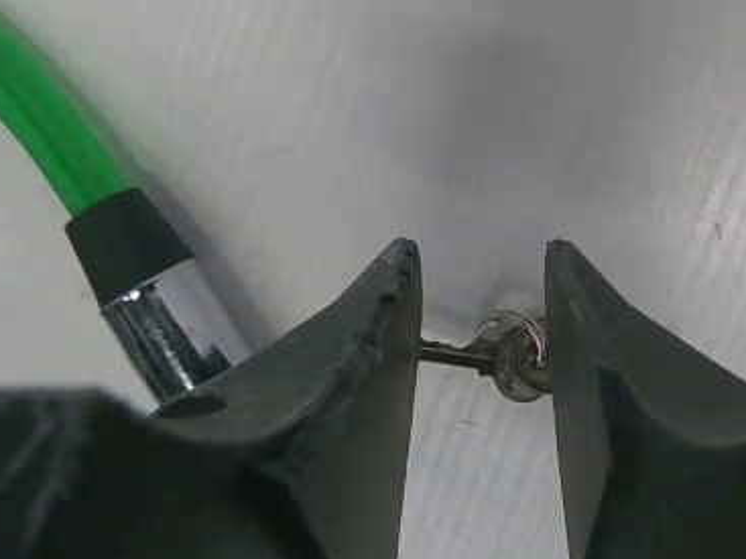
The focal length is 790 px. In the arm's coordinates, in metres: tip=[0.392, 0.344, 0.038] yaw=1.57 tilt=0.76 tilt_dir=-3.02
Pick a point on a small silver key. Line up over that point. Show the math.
Small silver key: at (505, 358)
Where the gripper would land: (493, 237)
Gap right in the picture ≈ 0.003 m
Gap up in the picture ≈ -0.025 m
Picture right, in the arm's axes = (cos(yaw), sin(yaw)) = (cos(1.57), sin(1.57)) = (0.001, 1.000)
Picture up, in the arm's axes = (-sin(yaw), cos(yaw)) = (-1.000, 0.001)
Move = gap right · picture right + gap up · picture up = 0.003 · (0.001, 1.000) + (-0.025) · (-1.000, 0.001) = (0.025, 0.003) m
Target = tip + move = (0.392, 0.344) + (0.025, 0.003) = (0.417, 0.347) m
Distance to move = √(0.025² + 0.003²) = 0.025 m
Lined up before moving (within 0.02 m)? 0.025 ≥ 0.02, so no
